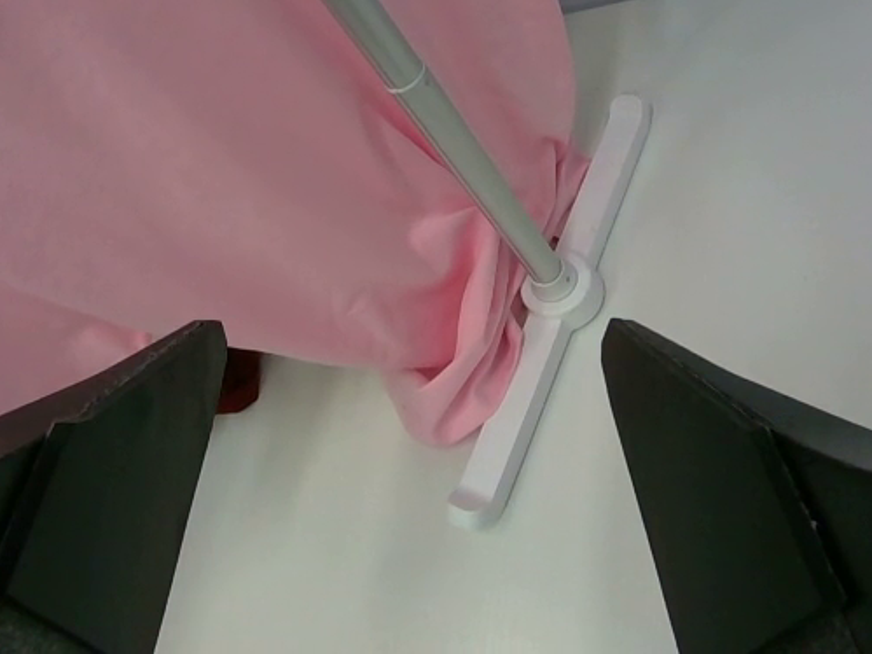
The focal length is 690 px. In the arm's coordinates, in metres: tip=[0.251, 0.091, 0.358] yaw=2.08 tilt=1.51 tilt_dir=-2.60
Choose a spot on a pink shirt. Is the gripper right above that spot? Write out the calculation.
Pink shirt: at (121, 133)
Where the gripper would land: (688, 586)
Offset right in the picture: about -0.165 m
Offset up in the picture: about 0.158 m
Picture right, in the arm's axes = (cos(yaw), sin(yaw)) = (cos(2.08), sin(2.08)) = (-0.487, 0.873)
Picture up, in the arm's axes = (-sin(yaw), cos(yaw)) = (-0.873, -0.487)
Move = offset right * picture right + offset up * picture up = -0.165 * (-0.487, 0.873) + 0.158 * (-0.873, -0.487) = (-0.058, -0.221) m
Goal = tip + move = (0.251, 0.091) + (-0.058, -0.221) = (0.193, -0.130) m
Length of the move = sqrt((-0.058)^2 + (-0.221)^2) = 0.228 m
Lined up (within 0.02 m)? 0.228 >= 0.02, so no
